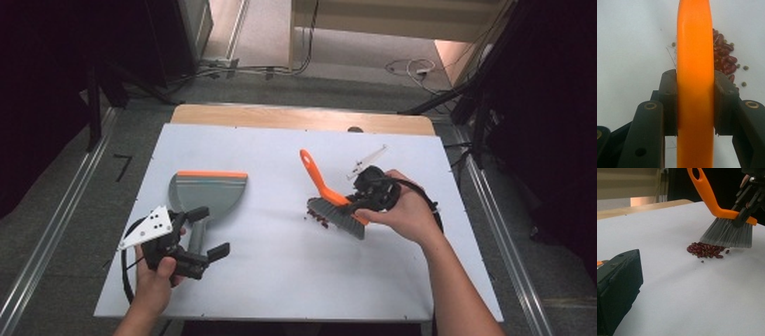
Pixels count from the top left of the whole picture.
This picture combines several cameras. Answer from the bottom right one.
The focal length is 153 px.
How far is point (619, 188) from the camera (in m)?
1.512
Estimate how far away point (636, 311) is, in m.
0.200
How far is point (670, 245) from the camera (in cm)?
35.2
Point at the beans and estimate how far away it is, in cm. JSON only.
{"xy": [704, 250], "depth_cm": 35.9}
